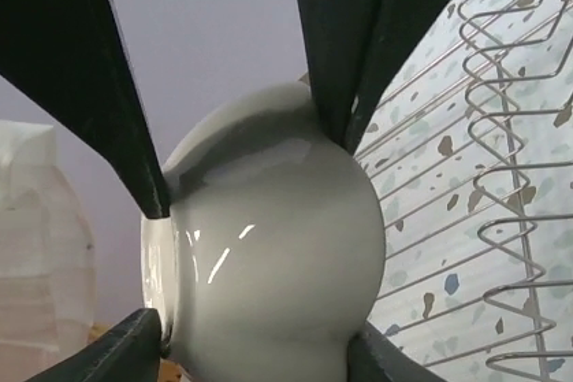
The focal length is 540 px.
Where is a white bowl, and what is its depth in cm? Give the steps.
Position in the image: (264, 264)
Endpoints: (164, 219), (379, 282)
Apparent span = sqrt((379 - 164)**2 + (282 - 219)**2) = 224 px
True span ~ 5.2 cm
Distance from the camera = focal length * true span / apparent span = 540 * 5.2 / 224 = 12.5 cm
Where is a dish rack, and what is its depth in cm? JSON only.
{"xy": [562, 196], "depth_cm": 31.7}
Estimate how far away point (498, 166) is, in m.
0.374
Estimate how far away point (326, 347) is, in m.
0.123
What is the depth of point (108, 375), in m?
0.098
